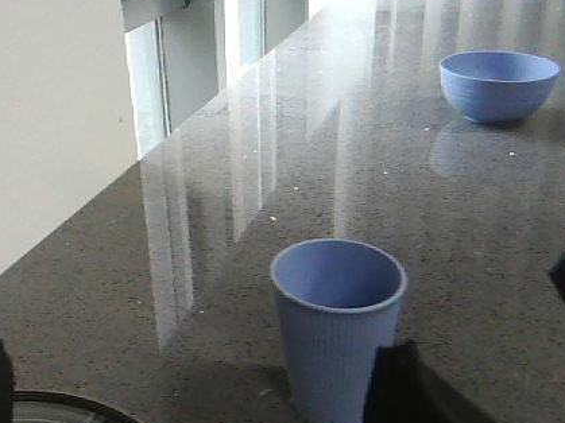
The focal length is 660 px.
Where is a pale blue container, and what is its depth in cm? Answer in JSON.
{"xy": [491, 85], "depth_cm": 87.4}
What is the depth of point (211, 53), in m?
1.73
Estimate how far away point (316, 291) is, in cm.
47.3
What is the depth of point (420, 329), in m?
0.54
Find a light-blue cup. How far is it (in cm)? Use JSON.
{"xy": [341, 287], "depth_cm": 46.6}
